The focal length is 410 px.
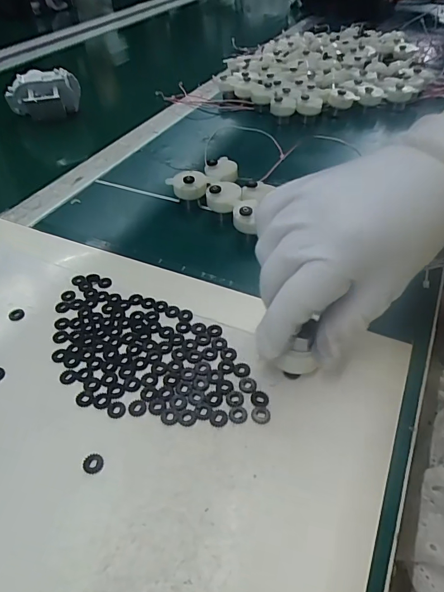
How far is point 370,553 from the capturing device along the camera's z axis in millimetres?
183

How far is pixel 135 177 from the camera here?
437mm

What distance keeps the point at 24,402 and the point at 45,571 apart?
9.6 centimetres

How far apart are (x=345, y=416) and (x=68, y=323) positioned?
19.6 cm

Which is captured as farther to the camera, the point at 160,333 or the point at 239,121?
the point at 239,121

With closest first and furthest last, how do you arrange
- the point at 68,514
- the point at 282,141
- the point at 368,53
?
the point at 68,514 < the point at 282,141 < the point at 368,53

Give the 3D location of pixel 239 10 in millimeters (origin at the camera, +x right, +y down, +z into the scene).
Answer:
(65, -1097, 1611)

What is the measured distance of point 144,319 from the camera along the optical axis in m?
0.292

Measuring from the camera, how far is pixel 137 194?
42.3 cm

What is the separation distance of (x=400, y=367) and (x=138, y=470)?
171 millimetres

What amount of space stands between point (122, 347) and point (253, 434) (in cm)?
10.5

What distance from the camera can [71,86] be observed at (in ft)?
1.788

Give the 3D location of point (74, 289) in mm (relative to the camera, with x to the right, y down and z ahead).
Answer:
(-115, -5, 316)

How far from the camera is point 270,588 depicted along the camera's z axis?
17.6 centimetres

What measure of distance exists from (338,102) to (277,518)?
0.501 meters

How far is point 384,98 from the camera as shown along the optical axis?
21.26 inches

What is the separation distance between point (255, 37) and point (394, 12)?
101.6cm

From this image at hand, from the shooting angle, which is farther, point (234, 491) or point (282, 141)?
point (282, 141)

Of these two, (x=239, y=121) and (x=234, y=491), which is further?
(x=239, y=121)

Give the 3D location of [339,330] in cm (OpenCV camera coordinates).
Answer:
(6.5, 1.9, 23.1)

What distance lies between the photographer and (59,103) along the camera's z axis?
543 mm

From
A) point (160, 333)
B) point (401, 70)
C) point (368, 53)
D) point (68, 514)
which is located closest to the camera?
point (68, 514)

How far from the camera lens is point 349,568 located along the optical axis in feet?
0.589
